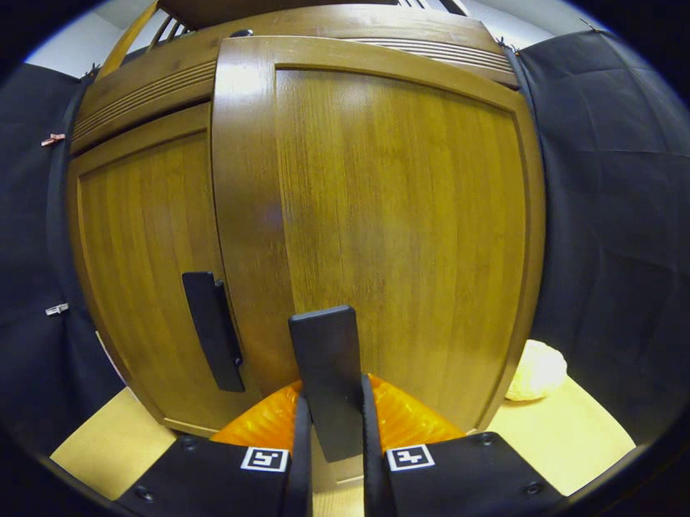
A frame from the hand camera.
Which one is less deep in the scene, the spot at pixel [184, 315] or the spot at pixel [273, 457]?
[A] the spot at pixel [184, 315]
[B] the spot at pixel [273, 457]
B

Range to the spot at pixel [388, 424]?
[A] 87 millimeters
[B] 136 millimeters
A

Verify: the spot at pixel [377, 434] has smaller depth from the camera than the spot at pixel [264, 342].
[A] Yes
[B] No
A

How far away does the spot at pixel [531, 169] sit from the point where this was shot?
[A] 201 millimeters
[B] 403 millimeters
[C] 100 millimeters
A

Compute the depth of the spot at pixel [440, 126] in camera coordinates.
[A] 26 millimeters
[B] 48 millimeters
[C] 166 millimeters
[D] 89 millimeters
C

